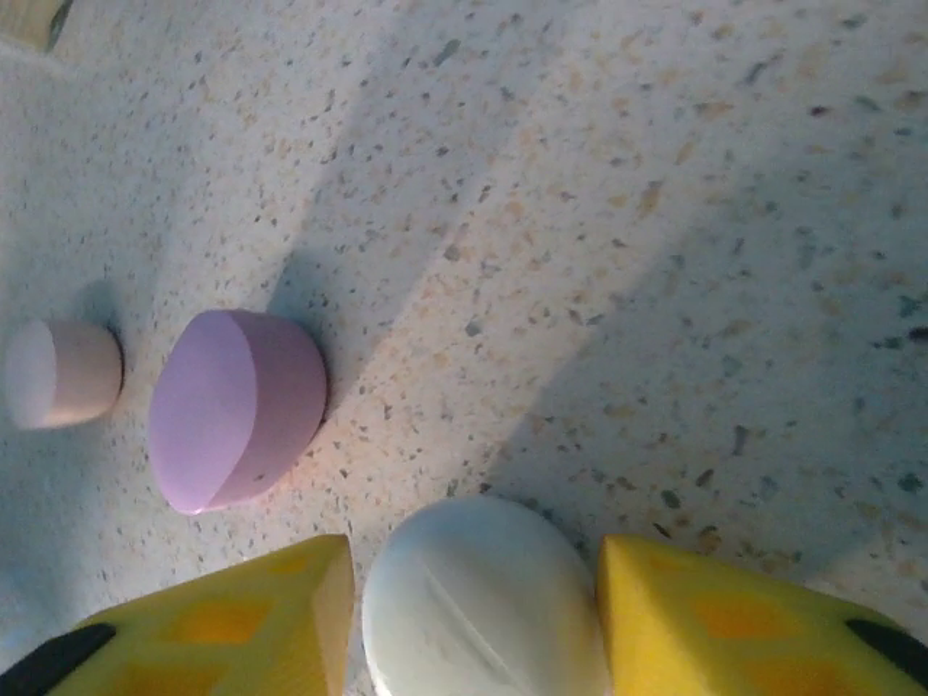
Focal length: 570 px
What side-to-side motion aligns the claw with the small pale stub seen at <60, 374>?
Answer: It comes to 5.8 in left.
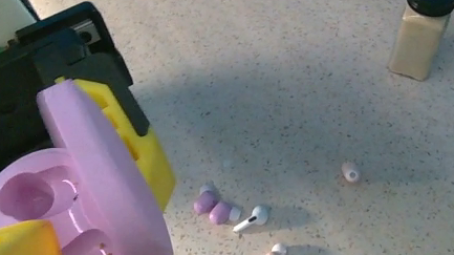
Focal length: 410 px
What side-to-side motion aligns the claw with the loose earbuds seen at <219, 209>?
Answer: It comes to 1.4 in left.
